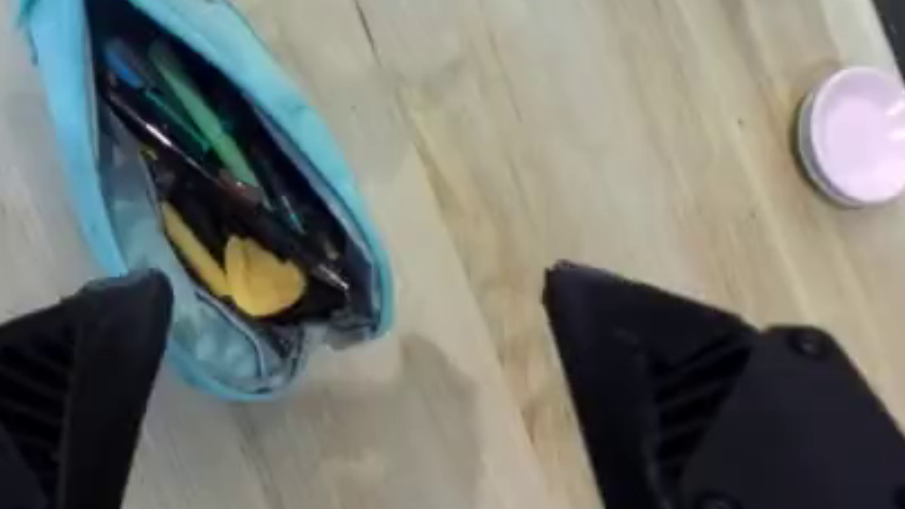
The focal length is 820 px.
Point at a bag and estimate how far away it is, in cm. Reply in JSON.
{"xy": [160, 1], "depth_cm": 31.2}
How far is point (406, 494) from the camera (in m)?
0.414
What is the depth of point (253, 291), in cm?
37.0
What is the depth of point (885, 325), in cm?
48.9
